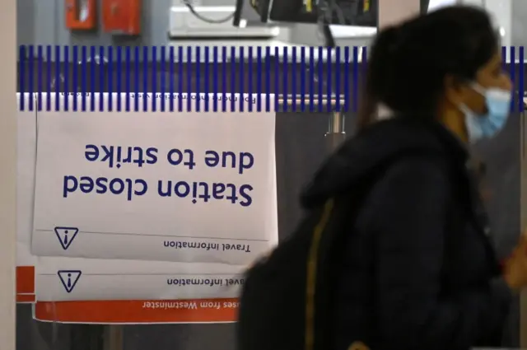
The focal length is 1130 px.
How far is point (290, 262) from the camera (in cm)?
147.0
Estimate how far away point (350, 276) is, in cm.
144.6
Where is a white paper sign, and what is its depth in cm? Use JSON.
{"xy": [156, 185], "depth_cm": 212.9}
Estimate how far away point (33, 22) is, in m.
2.13
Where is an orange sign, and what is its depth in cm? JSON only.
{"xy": [140, 310], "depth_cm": 214.8}
